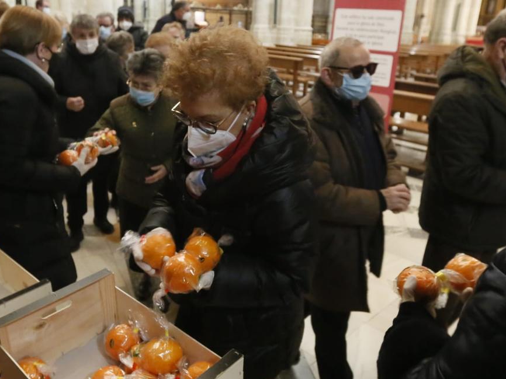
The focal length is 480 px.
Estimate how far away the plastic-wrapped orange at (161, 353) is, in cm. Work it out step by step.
Edge pixels: (139, 355), (183, 355)
Real span ≈ 12.3 cm
Span in the image = 183 - 139 = 44 px
Distance = focal length × real span / span in the image = 480 × 12.3 / 44 = 134.2 cm
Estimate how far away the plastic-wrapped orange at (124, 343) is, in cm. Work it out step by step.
Edge pixels: (107, 354), (138, 328)
Real span ≈ 12.1 cm
Span in the image = √((138 - 107)² + (354 - 328)²) = 40 px
Distance = focal length × real span / span in the image = 480 × 12.1 / 40 = 145.2 cm
